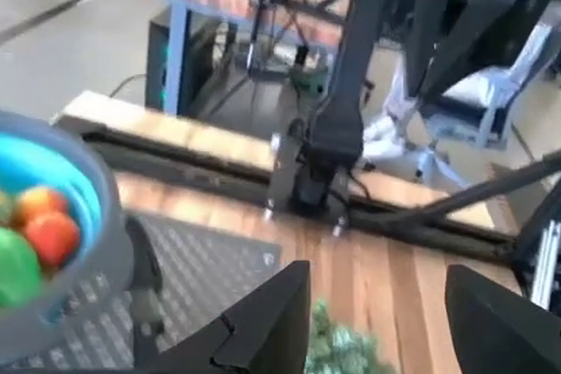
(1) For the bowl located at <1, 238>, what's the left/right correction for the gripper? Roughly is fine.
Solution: 20 cm to the left
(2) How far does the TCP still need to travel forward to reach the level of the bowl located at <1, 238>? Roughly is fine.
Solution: Approx. 13 cm
